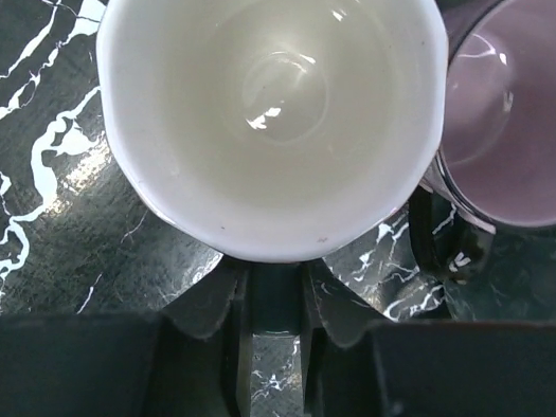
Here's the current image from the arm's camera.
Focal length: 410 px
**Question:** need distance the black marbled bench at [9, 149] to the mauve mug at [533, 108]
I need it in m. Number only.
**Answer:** 0.263

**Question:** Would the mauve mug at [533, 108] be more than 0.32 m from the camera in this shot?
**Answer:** No.

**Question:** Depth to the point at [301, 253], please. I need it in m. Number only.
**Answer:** 0.104

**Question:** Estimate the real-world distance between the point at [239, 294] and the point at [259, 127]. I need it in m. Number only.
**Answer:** 0.048

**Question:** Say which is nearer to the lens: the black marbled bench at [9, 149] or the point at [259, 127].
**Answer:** point at [259, 127]

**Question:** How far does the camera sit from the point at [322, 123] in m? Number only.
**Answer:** 0.115

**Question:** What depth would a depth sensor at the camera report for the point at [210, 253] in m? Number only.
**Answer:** 0.238

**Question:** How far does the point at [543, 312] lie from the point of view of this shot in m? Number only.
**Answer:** 0.173

